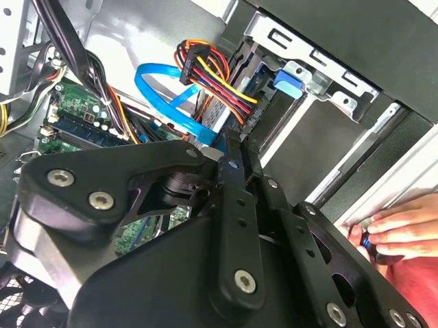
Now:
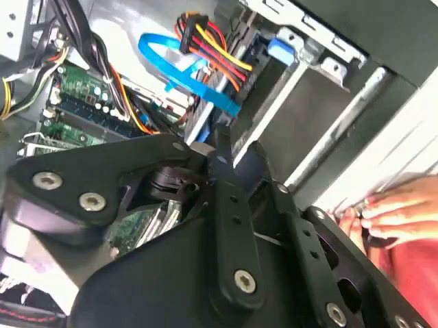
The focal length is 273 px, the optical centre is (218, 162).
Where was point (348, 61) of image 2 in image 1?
[359, 95]
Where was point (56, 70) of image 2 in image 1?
[54, 88]
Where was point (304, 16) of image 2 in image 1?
[313, 51]
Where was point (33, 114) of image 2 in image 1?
[30, 131]
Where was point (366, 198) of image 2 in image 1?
[372, 215]
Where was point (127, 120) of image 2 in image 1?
[126, 139]
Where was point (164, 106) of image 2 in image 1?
[165, 124]
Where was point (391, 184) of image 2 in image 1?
[398, 200]
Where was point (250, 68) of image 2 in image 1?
[255, 102]
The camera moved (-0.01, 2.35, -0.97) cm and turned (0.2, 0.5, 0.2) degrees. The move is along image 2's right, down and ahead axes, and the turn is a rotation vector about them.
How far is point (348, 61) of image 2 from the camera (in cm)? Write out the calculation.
Match in image 1: (359, 95)
Lens distortion: small
With the camera's turn undone = (359, 95) rotated by (-0.2, -0.5, -0.2) degrees = (356, 96)
Parallax in y = 96 - 61 = 35 px
Pixels from centre = 96 - 162 = -66 px
Depth = (focal length * move down - pixels from centre * move ahead) / parallax = (273 * 2.35 - (-66) * (-0.97)) / 35 = (641.55 - 64.02) / 35 = 577.53 / 35 = 16.5 cm
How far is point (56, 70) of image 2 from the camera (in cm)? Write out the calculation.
Match in image 1: (54, 88)
Lens distortion: small
With the camera's turn undone = (54, 88) rotated by (-0.2, -0.5, -0.2) degrees = (51, 89)
Parallax in y = 89 - 70 = 19 px
Pixels from centre = 89 - 162 = -73 px
Depth = (focal length * move down - pixels from centre * move ahead) / parallax = (273 * 2.35 - (-73) * (-0.97)) / 19 = (641.55 - 70.81) / 19 = 570.74 / 19 = 30.0 cm
